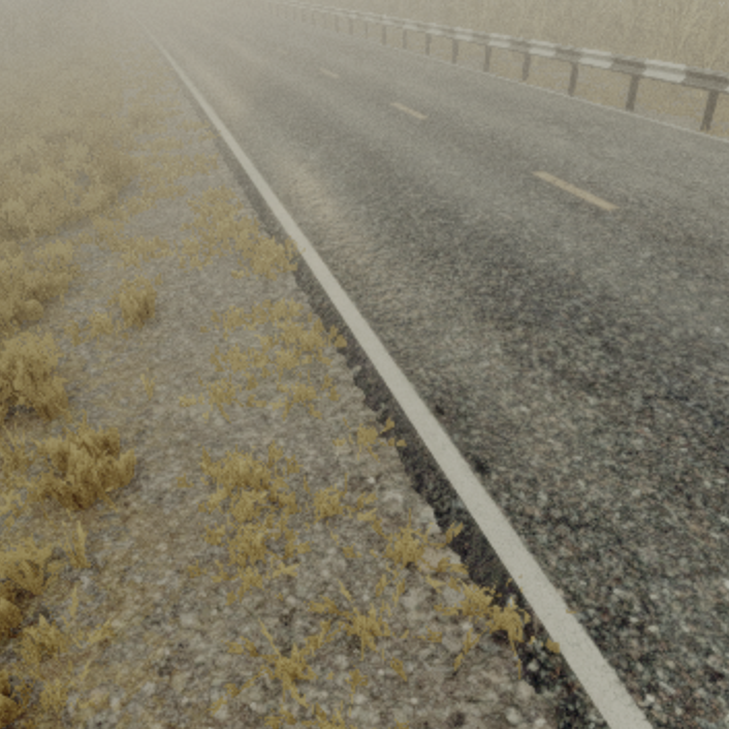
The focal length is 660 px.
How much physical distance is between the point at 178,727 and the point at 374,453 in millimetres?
2310

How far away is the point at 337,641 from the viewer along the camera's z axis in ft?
11.3

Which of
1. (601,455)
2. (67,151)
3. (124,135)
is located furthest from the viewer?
(124,135)

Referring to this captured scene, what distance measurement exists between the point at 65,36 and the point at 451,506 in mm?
33335

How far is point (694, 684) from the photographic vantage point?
3047mm

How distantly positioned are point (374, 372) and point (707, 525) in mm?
2641

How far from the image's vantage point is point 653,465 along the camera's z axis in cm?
432

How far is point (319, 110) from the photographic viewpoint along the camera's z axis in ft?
47.4

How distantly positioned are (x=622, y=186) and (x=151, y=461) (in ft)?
23.4

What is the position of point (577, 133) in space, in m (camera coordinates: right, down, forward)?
(3.47, -3.79, 11.75)

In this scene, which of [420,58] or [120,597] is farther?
[420,58]

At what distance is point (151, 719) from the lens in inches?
119

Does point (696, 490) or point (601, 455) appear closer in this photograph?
point (696, 490)

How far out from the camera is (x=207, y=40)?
28.5m

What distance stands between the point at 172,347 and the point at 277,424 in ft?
5.69

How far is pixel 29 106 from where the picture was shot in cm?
1546

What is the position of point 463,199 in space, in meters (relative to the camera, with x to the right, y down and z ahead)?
(1.24, -2.10, 8.93)

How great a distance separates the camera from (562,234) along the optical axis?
7710mm

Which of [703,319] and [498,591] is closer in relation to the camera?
[498,591]

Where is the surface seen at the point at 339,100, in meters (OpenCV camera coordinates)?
(-0.63, -5.80, 15.26)

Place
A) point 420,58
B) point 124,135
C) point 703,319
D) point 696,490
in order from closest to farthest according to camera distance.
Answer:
1. point 696,490
2. point 703,319
3. point 124,135
4. point 420,58

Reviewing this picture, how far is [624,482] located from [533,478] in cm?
53

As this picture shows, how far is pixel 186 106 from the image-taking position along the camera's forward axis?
17035 mm
